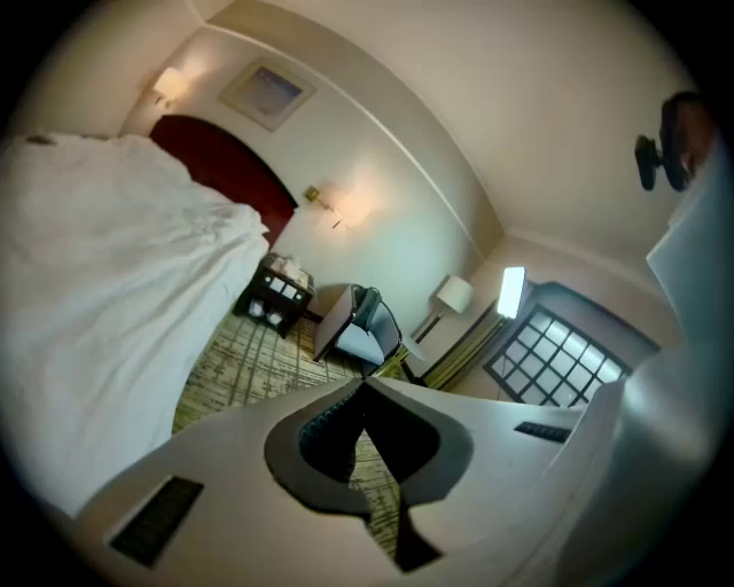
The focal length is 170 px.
What's the straight distance from pixel (322, 156) over to pixel (439, 161)? (Unit: centimetres) Roughly is fine.
Around 136 cm

Q: distance between pixel (272, 273) and pixel (235, 242)? (Unit: centimetres) Roughly is fine.
Around 44 cm

distance from camera to pixel (373, 133)? (Unit: centimetres) Roughly is fine.
Around 141 cm

